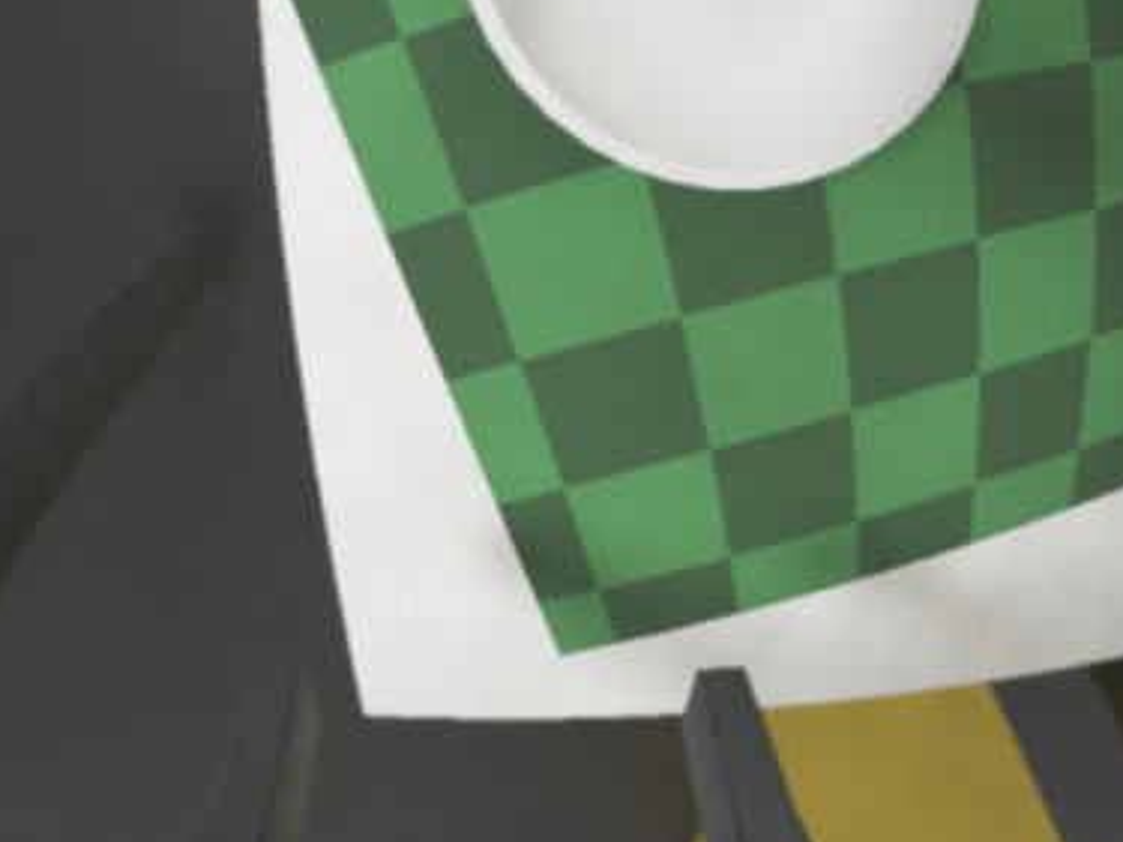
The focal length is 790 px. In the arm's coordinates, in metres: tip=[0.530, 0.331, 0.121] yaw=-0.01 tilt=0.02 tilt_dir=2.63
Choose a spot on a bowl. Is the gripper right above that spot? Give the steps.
Bowl: at (726, 10)
Where the gripper would land: (503, 466)
Error right in the image ≈ 0.038 m
Error up in the image ≈ 0.102 m
Image right, in the arm's axes = (cos(yaw), sin(yaw)) = (cos(-0.01), sin(-0.01)) = (1.000, -0.010)
Image up, in the arm's axes = (-sin(yaw), cos(yaw)) = (0.010, 1.000)
Move = error right × image right + error up × image up = 0.038 × (1.000, -0.010) + 0.102 × (0.010, 1.000) = (0.039, 0.102) m
New position = tip + move = (0.530, 0.331) + (0.039, 0.102) = (0.569, 0.433) m
Distance to move = √(0.039² + 0.102²) = 0.109 m
Lined up (within 0.02 m)? 0.109 ≥ 0.02, so no
